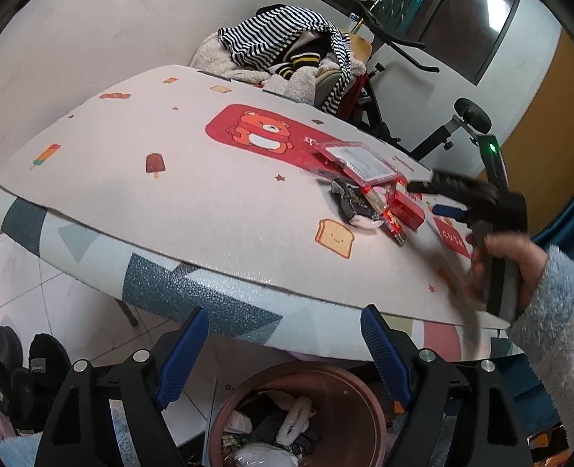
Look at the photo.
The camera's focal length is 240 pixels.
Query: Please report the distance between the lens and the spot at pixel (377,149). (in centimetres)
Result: Approximately 50.2 cm.
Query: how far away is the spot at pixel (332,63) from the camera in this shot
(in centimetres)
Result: Approximately 64.5 cm.
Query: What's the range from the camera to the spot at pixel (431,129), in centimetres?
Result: Approximately 106.8 cm.
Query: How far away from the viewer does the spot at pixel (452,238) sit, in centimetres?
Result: Approximately 36.1 cm.
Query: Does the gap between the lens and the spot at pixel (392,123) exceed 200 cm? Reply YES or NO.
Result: NO.
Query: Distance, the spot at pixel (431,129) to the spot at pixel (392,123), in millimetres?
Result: Approximately 256 mm.
